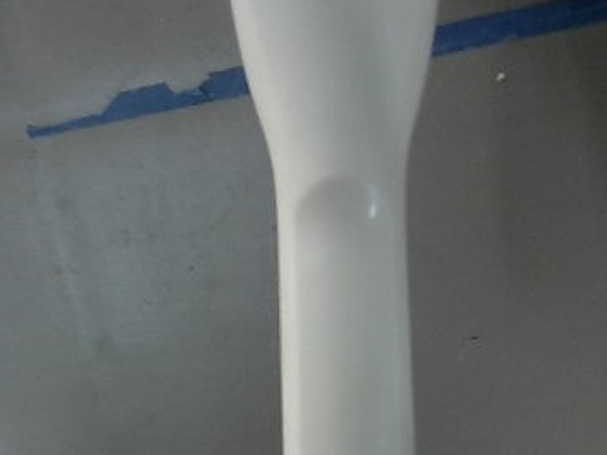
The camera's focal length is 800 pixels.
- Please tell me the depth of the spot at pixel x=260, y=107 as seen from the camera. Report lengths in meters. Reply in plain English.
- The spot at pixel x=260, y=107 has a depth from the camera of 0.146 metres.
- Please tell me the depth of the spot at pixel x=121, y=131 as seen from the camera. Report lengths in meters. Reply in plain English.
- The spot at pixel x=121, y=131 has a depth from the camera of 0.295 metres.
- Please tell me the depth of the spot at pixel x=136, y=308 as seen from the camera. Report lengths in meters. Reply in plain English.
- The spot at pixel x=136, y=308 has a depth from the camera of 0.315 metres.
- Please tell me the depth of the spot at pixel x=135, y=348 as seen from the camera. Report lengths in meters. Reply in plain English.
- The spot at pixel x=135, y=348 has a depth from the camera of 0.320 metres.
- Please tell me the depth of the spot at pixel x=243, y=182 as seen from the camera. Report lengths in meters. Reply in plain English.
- The spot at pixel x=243, y=182 has a depth from the camera of 0.293 metres.
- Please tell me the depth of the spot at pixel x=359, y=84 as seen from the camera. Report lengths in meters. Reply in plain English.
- The spot at pixel x=359, y=84 has a depth from the camera of 0.138 metres.
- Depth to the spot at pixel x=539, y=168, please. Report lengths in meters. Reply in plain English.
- The depth at the spot at pixel x=539, y=168 is 0.273 metres.
